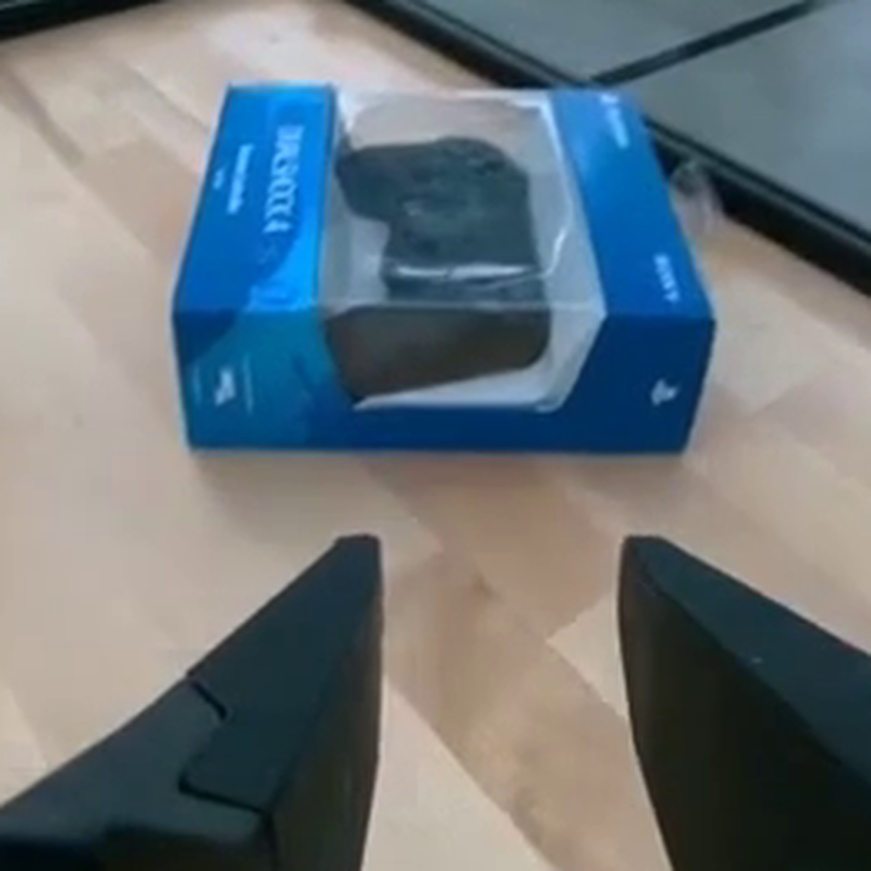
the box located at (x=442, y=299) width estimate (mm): 181
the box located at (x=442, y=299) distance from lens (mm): 391
